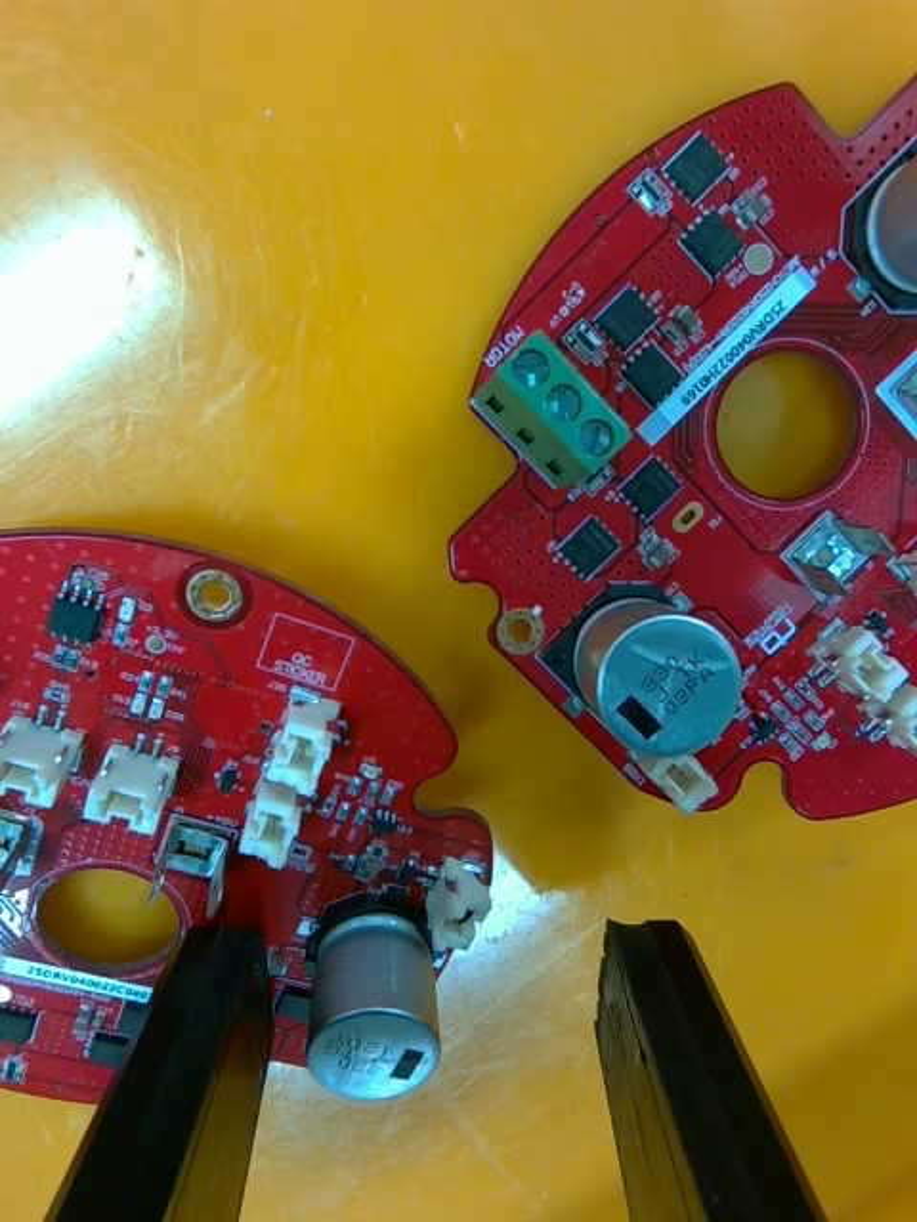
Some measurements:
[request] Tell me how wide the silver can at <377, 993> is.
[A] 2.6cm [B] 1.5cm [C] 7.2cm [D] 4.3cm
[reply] [B]
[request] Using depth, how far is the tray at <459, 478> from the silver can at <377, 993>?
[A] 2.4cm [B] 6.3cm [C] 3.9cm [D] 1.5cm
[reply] [B]
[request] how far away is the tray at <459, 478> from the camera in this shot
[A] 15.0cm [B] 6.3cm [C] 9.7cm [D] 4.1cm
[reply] [C]
